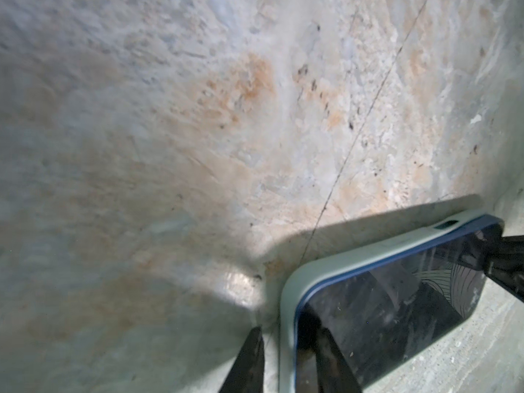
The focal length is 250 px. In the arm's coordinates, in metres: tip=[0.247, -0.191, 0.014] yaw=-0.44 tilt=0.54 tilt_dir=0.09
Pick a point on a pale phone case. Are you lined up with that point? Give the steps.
Pale phone case: at (286, 315)
Where the gripper would land: (286, 341)
Offset right in the picture ≈ 0.000 m
Offset up in the picture ≈ 0.010 m
Picture right, in the arm's axes = (cos(yaw), sin(yaw)) = (cos(-0.44), sin(-0.44)) = (0.905, -0.426)
Picture up, in the arm's axes = (-sin(yaw), cos(yaw)) = (0.426, 0.905)
Move = offset right × picture right + offset up × picture up = 0.000 × (0.905, -0.426) + 0.010 × (0.426, 0.905) = (0.004, 0.009) m
Target = tip + move = (0.247, -0.191) + (0.004, 0.009) = (0.251, -0.182) m
Length of the move = √(0.004² + 0.009²) = 0.010 m
Lined up (within 0.02 m)? 0.010 < 0.02, so yes
